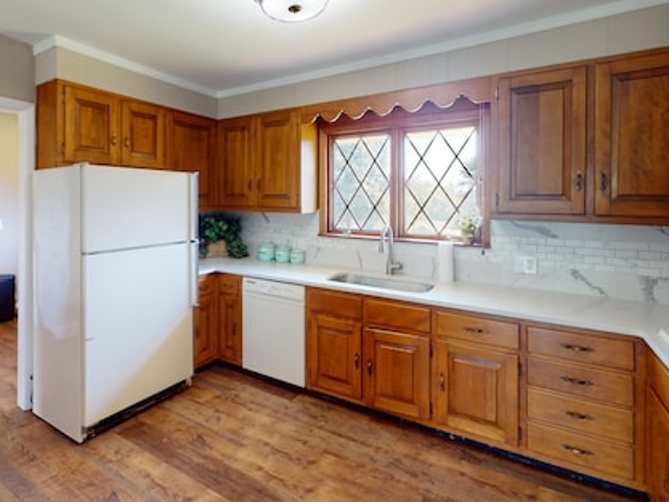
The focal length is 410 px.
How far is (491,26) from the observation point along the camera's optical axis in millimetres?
2447

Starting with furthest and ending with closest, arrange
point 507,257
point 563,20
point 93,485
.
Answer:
point 507,257 → point 563,20 → point 93,485

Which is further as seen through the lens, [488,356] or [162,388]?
[162,388]

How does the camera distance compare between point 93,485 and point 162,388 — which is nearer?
point 93,485

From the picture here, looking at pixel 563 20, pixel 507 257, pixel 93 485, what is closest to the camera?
pixel 93 485

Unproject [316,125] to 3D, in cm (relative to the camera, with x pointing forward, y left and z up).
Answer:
(343, 17, 106)

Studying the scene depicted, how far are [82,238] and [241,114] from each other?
1.89 meters

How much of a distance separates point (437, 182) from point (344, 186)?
30.9 inches

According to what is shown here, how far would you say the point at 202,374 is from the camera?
3214mm

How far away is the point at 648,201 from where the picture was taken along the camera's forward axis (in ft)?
7.23

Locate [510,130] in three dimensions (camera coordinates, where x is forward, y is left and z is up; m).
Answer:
(2.46, -0.99, 0.70)

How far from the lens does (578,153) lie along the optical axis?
2.31 meters

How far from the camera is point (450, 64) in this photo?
2.67m

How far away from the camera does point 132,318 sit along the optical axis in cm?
249

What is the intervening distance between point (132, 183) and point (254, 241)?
162 cm

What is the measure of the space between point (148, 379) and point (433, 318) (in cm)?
187

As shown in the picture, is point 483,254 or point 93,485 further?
point 483,254

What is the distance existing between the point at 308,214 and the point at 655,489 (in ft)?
8.56

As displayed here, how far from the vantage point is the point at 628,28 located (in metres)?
2.23

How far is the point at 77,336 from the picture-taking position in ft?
7.28

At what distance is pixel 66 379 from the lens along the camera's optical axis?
7.49 ft

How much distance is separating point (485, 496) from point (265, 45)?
9.22 feet

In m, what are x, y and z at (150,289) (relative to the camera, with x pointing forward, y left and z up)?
(2.59, 1.23, -0.25)
